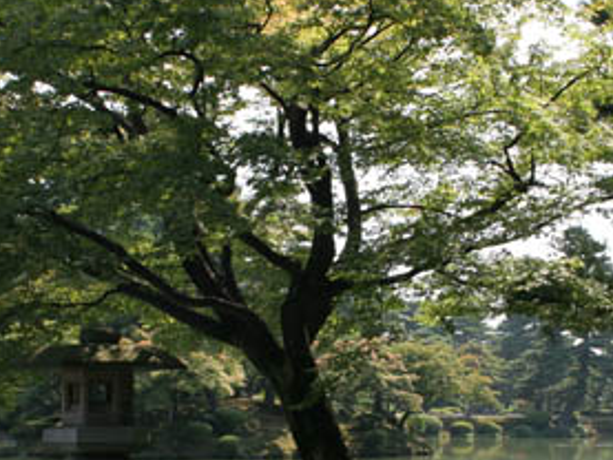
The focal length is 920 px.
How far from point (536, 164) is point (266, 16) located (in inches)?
92.8

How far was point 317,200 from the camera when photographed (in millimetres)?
7686

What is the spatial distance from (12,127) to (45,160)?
1.33 ft

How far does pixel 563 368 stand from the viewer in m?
41.6

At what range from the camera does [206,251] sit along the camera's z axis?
8234 millimetres

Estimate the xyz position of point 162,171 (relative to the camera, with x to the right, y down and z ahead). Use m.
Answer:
(-0.93, -0.38, 6.04)

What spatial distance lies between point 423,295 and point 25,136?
3211 mm

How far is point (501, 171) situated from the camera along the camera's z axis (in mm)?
7503

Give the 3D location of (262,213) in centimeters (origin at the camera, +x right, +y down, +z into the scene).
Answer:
(-32, -12, 673)

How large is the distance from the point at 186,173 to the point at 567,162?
279 cm

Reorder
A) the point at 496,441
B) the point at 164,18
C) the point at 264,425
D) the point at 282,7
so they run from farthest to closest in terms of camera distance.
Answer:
the point at 496,441
the point at 264,425
the point at 282,7
the point at 164,18

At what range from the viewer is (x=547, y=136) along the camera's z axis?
6663 millimetres

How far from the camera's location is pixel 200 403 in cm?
2806

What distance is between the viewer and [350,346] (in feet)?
22.5

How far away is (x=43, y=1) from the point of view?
19.3 feet

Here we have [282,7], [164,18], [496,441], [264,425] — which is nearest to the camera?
[164,18]

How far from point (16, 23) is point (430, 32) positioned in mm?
2753

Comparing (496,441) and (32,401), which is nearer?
(32,401)

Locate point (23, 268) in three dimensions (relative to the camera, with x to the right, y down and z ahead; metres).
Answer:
(-1.93, 0.27, 6.32)

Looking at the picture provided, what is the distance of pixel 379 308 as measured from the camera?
6823 millimetres

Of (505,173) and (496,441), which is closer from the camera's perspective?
(505,173)

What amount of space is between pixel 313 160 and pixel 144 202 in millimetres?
1257

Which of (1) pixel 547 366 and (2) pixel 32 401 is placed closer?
(2) pixel 32 401
